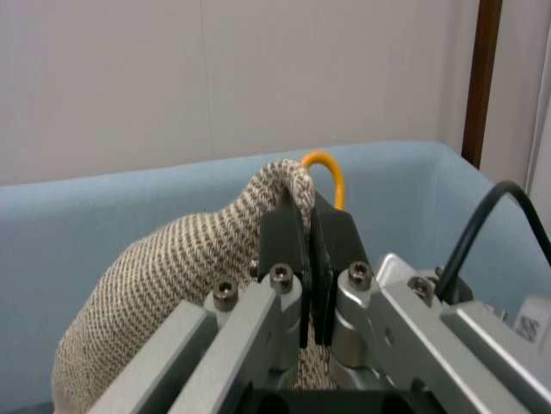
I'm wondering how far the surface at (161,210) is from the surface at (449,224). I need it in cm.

72.5 cm

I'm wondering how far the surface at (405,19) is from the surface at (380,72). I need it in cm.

13.0 cm

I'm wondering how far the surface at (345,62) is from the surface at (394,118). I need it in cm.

21.5 cm

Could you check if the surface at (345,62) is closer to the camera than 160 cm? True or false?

true

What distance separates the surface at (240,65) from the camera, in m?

0.761 m

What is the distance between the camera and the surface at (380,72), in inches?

33.0 in

